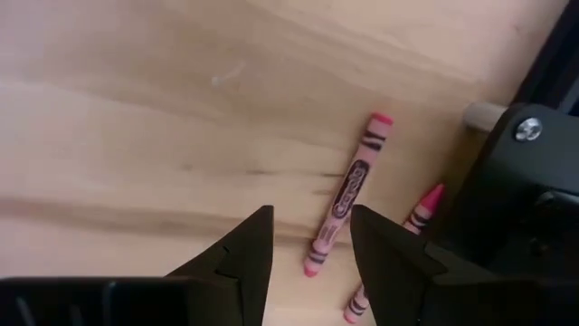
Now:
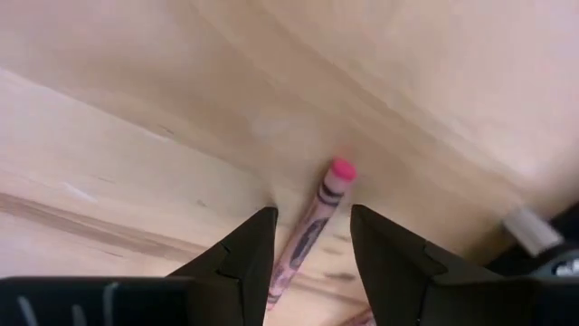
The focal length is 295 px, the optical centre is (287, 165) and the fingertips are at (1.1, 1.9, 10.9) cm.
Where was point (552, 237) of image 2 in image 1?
[501, 111]
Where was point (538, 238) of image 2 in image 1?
[493, 117]
